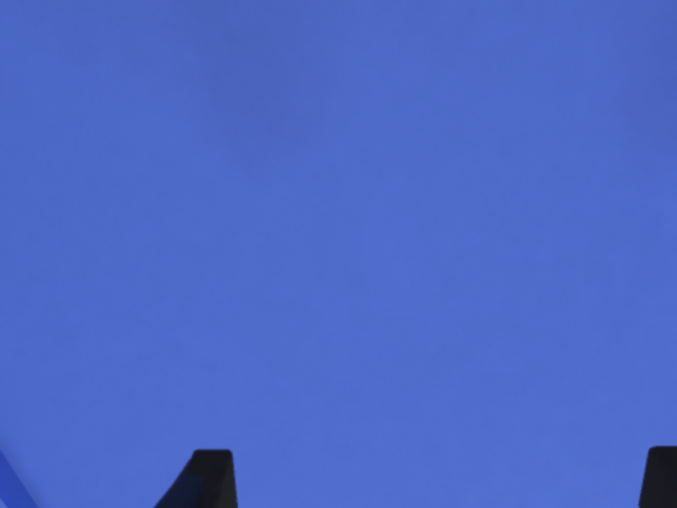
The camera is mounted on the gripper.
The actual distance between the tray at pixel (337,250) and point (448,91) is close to 42 mm.
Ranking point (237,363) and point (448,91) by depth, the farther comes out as point (237,363).
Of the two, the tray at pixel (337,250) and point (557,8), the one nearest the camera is point (557,8).
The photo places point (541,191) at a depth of 132 mm.
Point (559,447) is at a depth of 157 mm.
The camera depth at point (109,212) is 137 mm.
